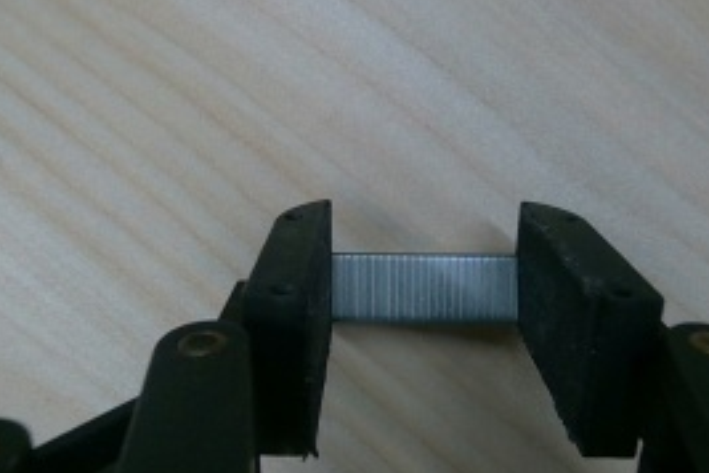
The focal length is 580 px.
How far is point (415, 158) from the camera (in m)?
0.116
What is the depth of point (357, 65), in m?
0.119
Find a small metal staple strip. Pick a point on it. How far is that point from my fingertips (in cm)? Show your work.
Where the fingertips would meet: pixel (421, 256), depth: about 11.2 cm
Small metal staple strip: pixel (391, 288), depth: about 9.2 cm
Forward = object depth - fingertip depth = 9.2 - 11.2 = -2.0 cm
Right of the fingertips: about -0.6 cm
Down from the fingertips: about 0.4 cm
Total distance = sqrt(forward^2 + right^2 + down^2) = sqrt((-2.0)^2 + (-0.6)^2 + 0.4^2) = 2.1 cm
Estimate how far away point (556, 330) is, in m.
0.079
